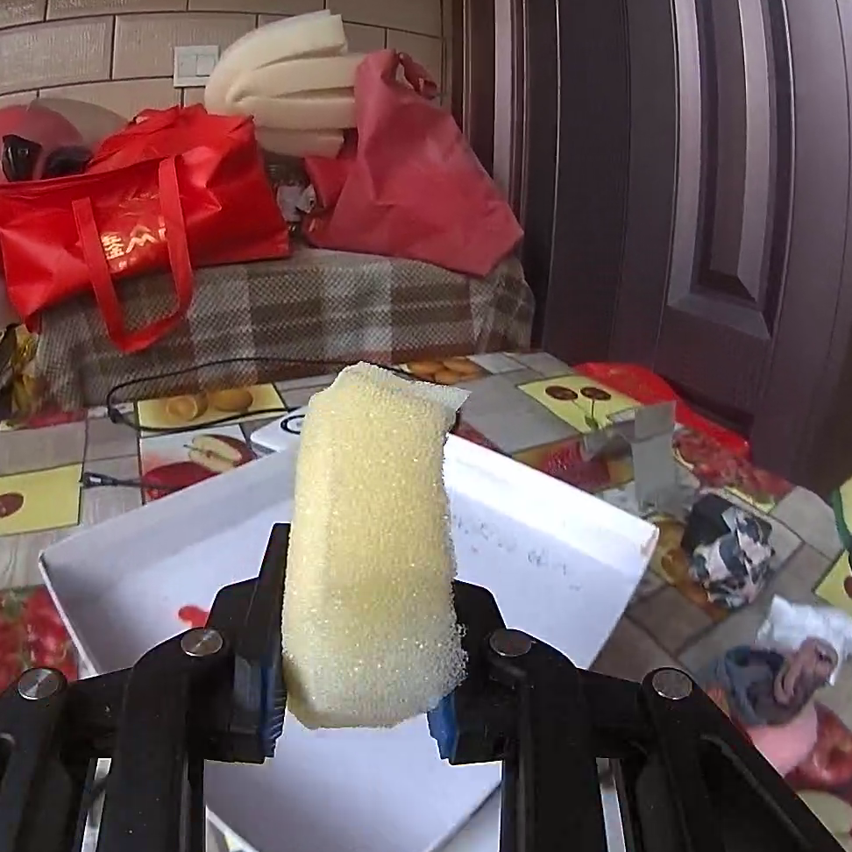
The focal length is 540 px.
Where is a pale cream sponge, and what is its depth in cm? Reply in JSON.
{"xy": [369, 634], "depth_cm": 7.3}
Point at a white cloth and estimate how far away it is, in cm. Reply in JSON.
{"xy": [788, 621], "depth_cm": 22.5}
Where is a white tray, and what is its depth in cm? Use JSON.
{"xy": [345, 812], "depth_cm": 18.3}
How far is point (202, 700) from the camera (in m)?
0.066
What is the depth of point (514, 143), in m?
0.812
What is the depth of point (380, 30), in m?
0.903
